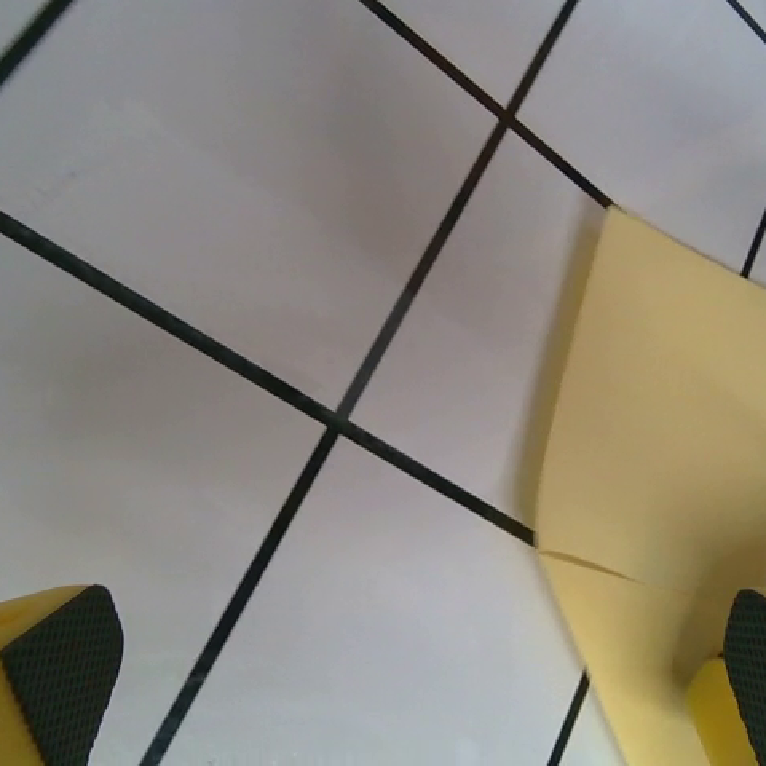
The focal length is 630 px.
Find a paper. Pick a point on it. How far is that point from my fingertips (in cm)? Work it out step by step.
Where the fingertips would meet: pixel (422, 616), depth ~ 9.4 cm
Paper: pixel (683, 406), depth ~ 19.9 cm
Forward = object depth - fingertip depth = 19.9 - 9.4 = 10.5 cm
Right of the fingertips ~ 8.4 cm
Down from the fingertips ~ -2.8 cm
Total distance = sqrt(forward**2 + right**2 + down**2) = sqrt(10.5**2 + 8.4**2 + (-2.8)**2) = 13.7 cm
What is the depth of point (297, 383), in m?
0.15
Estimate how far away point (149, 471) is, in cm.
13.6
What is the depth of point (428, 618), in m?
0.16
